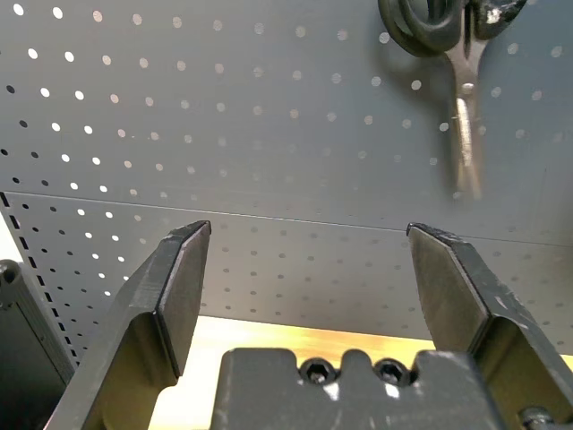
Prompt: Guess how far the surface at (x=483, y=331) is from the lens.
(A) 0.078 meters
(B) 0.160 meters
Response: A

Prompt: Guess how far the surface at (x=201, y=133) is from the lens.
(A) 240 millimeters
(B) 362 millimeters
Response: A

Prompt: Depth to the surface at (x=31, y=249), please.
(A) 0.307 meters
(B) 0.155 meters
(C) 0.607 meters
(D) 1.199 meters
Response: A

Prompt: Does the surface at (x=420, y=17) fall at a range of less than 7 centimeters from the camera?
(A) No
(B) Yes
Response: A

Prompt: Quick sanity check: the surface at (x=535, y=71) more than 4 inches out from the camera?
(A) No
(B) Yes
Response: B

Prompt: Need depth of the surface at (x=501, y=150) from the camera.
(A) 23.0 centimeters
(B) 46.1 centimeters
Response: A

